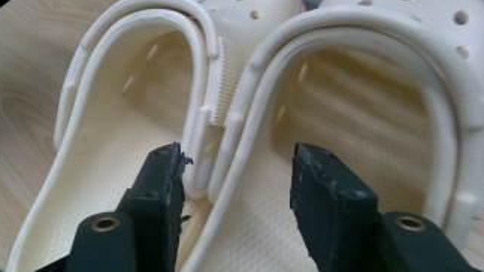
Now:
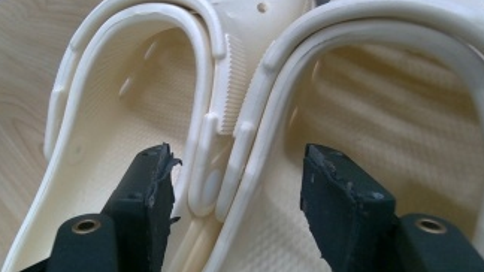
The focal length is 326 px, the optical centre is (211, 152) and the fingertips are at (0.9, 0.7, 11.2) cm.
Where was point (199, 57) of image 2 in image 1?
[195, 57]
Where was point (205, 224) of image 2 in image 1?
[198, 207]
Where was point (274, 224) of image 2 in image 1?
[261, 210]
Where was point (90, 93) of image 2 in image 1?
[97, 88]
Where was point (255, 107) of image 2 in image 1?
[243, 101]
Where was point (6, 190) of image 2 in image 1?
[13, 180]
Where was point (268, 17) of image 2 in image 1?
[260, 23]
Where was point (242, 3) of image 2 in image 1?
[237, 11]
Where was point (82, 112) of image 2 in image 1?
[90, 106]
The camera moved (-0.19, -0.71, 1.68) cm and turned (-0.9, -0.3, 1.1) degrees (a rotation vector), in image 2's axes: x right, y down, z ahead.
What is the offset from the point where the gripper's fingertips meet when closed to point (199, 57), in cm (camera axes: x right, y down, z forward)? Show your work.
Same point in image 1: (195, 57)
Lens distortion: small
Corrected for the turn = (195, 57) rotated by (0.9, 0.3, -1.1) degrees = (195, 52)
Parallax in y = 52 − 57 = -5 px, too small to triangulate
Estimated depth ≈ 12.1 cm
Right of the camera = (x − centre x) × depth ÷ focal length = (199 − 211) × 12.1 ÷ 326 = -0.4 cm
Down from the camera = (y − centre y) × depth ÷ focal length = (57 − 152) × 12.1 ÷ 326 = -3.5 cm
From the fingertips = (right, down, depth) − fingertips = (-0.4, -3.5, 12.1) − (0.9, 0.7, 11.2) = (-1.3, -4.2, 0.9) cm
Between the fingers? no
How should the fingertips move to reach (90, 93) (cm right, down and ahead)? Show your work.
Same point in image 1: (97, 88)
Lens distortion: small
Corrected for the turn = (97, 88) rotated by (0.9, 0.3, -1.1) degrees = (97, 85)
Parallax in y = 85 − 93 = -8 px, too small to triangulate
Estimated depth ≈ 16.7 cm
Right of the camera = (x − centre x) × depth ÷ focal length = (90 − 211) × 16.7 ÷ 326 = -6.2 cm
Down from the camera = (y − centre y) × depth ÷ focal length = (93 − 152) × 16.7 ÷ 326 = -3.0 cm
From the fingertips = (right, down, depth) − fingertips = (-6.2, -3.0, 16.7) − (0.9, 0.7, 11.2) = (-7.1, -3.7, 5.5) cm
Between the fingers? no
